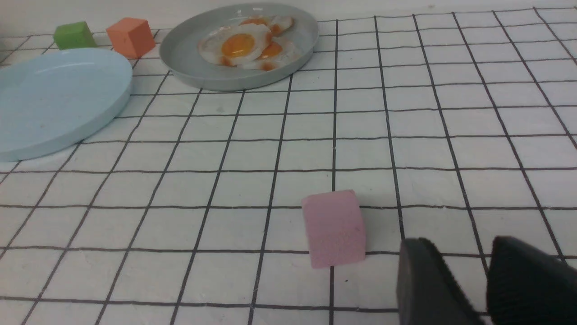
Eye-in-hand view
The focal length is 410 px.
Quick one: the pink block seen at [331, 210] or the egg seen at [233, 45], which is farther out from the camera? The egg
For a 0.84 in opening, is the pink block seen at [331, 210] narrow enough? No
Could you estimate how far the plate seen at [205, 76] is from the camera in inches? 18 in
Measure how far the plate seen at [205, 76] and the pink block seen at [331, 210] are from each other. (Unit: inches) 11 in
